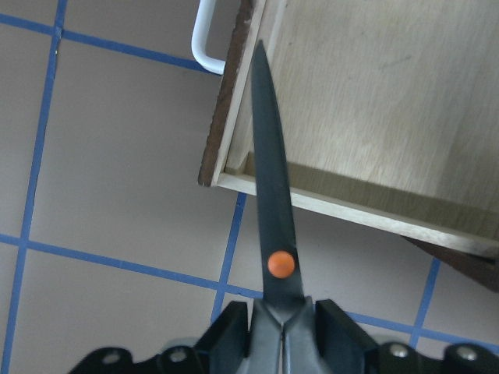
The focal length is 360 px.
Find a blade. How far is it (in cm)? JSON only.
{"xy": [283, 294], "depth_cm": 14.4}
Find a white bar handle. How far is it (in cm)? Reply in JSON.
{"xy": [214, 65], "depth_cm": 26.1}
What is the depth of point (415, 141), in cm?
28.4
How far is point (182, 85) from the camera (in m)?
0.40
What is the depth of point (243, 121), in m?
0.27
